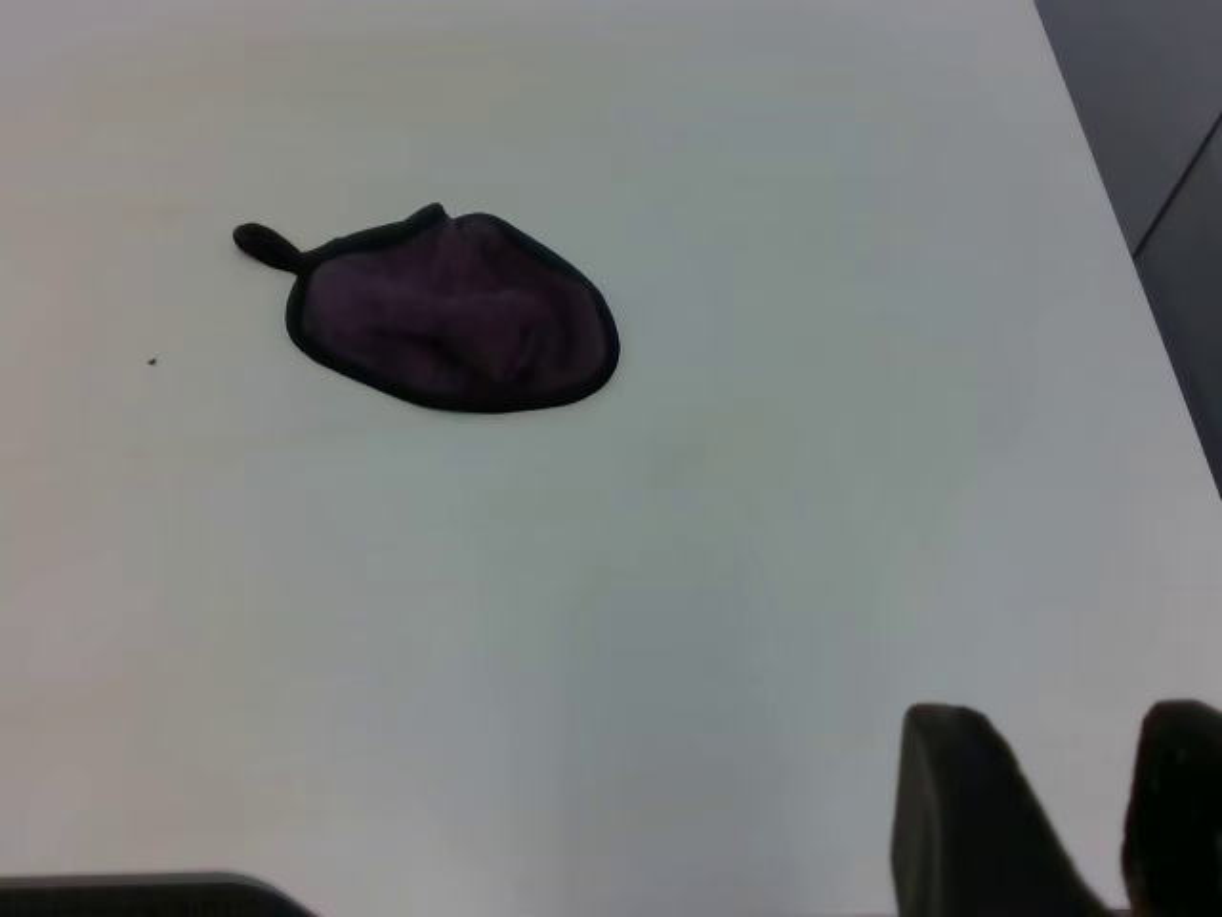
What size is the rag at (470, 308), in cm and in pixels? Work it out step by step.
Actual size ≈ 15.7 cm
Opposite edges: (287, 327), (600, 295)
Apparent size = √((600 - 287)² + (327 - 295)²) = 315 px
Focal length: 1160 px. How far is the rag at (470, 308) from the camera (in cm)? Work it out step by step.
Depth = focal length · actual size / apparent size = 1160 · 15.7 / 315 = 57.8 cm
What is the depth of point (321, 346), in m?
0.574
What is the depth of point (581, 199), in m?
0.641
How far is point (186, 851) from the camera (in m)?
0.448
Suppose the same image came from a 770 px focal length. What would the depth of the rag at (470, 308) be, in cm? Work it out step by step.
Depth = focal length · actual size / apparent size = 770 · 15.7 / 315 = 38.4 cm
